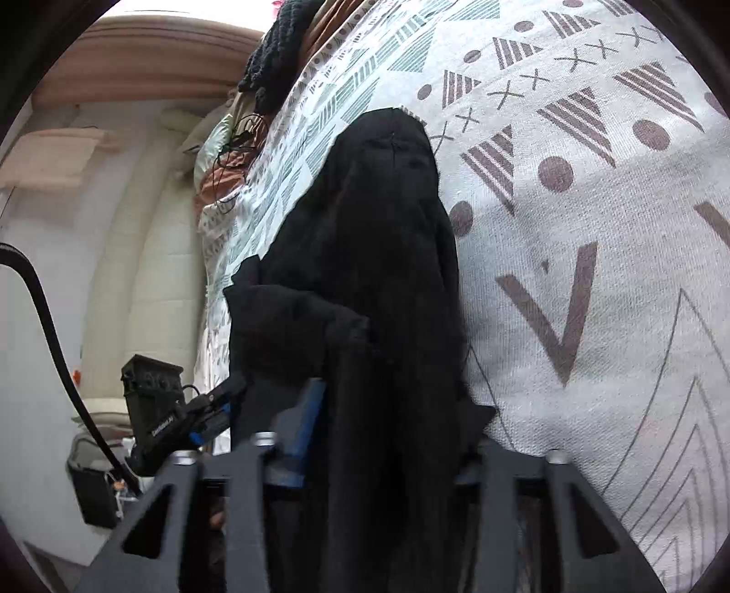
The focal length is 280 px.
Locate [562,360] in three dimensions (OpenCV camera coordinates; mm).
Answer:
(58, 14, 69)

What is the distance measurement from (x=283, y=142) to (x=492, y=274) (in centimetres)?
55.6

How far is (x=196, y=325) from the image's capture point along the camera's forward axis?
3.575ft

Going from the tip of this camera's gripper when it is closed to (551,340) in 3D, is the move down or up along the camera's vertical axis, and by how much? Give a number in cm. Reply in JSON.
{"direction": "up", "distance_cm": 2.8}

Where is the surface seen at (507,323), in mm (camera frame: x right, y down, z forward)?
(47, 3, 86)

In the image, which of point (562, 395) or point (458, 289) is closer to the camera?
point (562, 395)

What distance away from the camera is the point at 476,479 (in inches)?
2.62

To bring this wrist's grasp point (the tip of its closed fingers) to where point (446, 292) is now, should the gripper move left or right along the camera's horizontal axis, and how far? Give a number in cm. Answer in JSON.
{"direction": "right", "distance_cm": 3.0}

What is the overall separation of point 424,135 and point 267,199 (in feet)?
1.402

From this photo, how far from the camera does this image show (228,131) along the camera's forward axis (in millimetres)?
840

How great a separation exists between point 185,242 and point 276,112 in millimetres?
819

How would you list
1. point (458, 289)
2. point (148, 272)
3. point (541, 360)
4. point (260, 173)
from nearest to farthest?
point (541, 360), point (458, 289), point (260, 173), point (148, 272)

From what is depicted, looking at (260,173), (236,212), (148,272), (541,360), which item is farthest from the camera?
(148,272)

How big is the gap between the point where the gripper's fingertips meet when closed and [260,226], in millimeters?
452

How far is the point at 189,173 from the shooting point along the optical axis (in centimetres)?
112.6

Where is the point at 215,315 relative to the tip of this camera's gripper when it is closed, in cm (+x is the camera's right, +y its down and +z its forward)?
(-48.9, -3.1, 67.1)

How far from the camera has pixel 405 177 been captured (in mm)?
127

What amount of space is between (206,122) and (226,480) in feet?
5.419

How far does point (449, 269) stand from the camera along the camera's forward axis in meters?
0.112

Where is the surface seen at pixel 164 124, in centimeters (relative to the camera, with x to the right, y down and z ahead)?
(-128.1, -118.9, 108.9)

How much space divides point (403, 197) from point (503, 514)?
127 mm

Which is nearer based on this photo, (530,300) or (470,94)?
(530,300)

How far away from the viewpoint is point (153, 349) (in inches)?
37.70

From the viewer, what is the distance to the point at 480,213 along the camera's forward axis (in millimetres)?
102

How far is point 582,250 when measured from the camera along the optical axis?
0.221 feet

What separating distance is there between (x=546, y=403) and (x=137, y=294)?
1.433 m

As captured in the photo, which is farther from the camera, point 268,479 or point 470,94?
point 470,94
